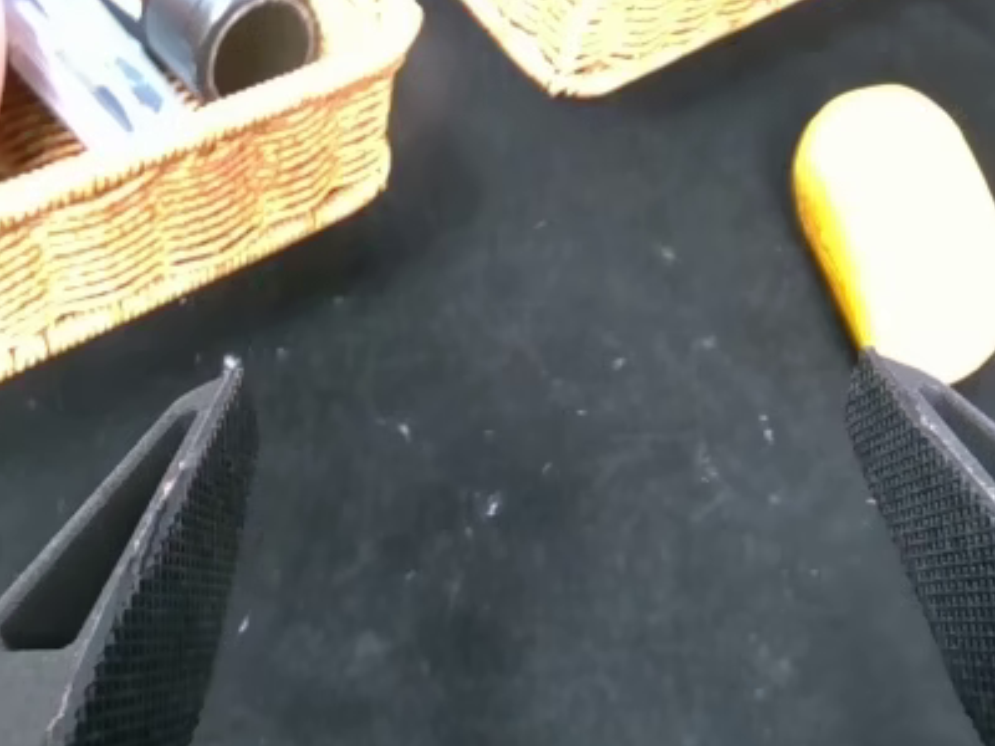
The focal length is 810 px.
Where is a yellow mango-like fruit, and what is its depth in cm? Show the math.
Location: (904, 225)
Endpoints: (844, 94), (970, 370)
Size in the image = √((970 − 844)² + (370 − 94)²) = 303 px
Real size ≈ 10.7 cm
Depth = focal length × real size ÷ size in the image = 810 × 10.7 ÷ 303 = 28.6 cm
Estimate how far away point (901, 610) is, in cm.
25.3
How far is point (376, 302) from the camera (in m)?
0.259
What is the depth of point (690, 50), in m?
0.339
